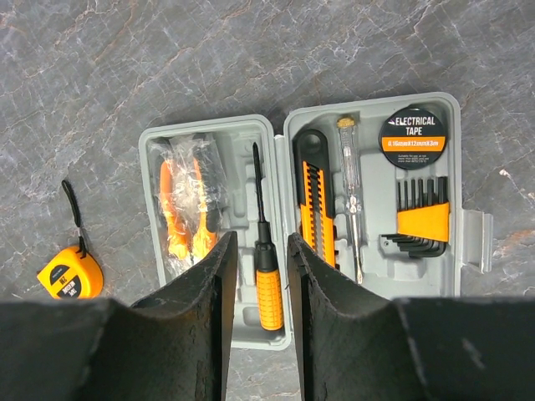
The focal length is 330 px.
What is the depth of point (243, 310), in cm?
30.1
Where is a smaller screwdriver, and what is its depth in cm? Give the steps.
Location: (266, 266)
Edge pixels: (254, 143), (272, 330)
Apparent size = sqrt((272 - 254)^2 + (330 - 143)^2) = 188 px
True size ≈ 15.9 cm
Depth = focal length * true size / apparent size = 330 * 15.9 / 188 = 27.9 cm
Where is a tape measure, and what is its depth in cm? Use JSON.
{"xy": [73, 275], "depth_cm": 33.4}
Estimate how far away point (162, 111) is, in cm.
29.8
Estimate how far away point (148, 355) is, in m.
0.045
